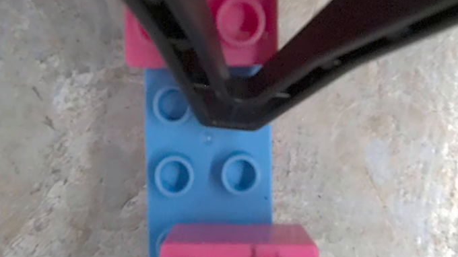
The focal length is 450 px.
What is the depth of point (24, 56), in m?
0.152
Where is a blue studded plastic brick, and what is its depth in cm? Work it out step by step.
Position in the image: (205, 164)
Opposite edges: (146, 170), (270, 166)
Span in pixels = √((270 - 146)² + (170 - 166)²) = 124 px
Real span ≈ 3.1 cm
Distance = focal length · real span / span in pixels = 450 · 3.1 / 124 = 11.2 cm
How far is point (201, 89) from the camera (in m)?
0.090
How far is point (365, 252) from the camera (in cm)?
15.1
